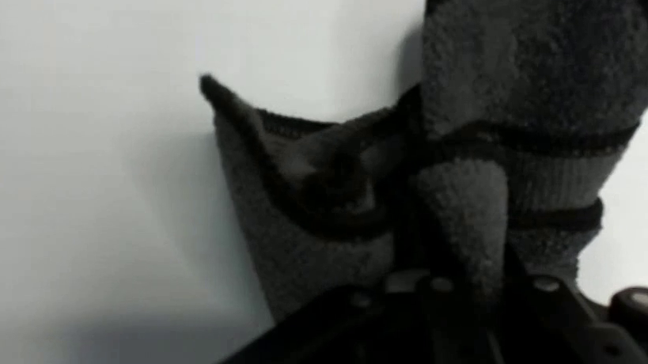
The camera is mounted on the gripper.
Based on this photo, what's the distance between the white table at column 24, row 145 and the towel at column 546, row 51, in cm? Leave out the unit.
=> 15.5
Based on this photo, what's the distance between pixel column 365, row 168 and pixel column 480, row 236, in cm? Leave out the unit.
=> 3.7
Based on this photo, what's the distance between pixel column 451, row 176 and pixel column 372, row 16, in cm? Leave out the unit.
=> 6.6
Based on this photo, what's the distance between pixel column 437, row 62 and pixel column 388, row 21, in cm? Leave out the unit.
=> 4.5
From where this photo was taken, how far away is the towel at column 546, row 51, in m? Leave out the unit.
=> 0.133
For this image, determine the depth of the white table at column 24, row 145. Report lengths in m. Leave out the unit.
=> 0.186
